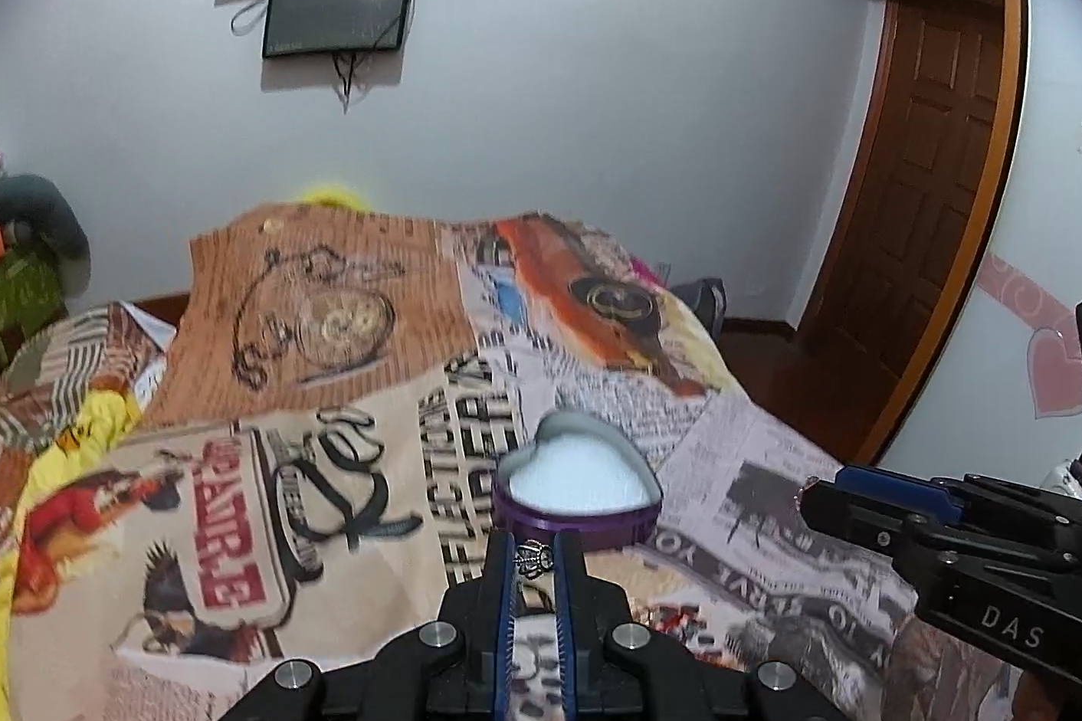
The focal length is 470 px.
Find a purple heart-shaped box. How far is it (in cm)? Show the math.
Pixel: (622, 528)
Edge pixels: (496, 469), (661, 491)
Size in the image = sqrt((661 - 496)**2 + (491 - 469)**2) = 166 px
Physical size ~ 9.9 cm
Distance = focal length * physical size / size in the image = 470 * 9.9 / 166 = 28.0 cm
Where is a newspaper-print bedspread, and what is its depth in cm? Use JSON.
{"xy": [222, 548], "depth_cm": 22.2}
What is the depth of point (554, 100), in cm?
120.7
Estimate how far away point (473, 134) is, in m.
1.22
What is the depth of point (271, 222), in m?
0.55
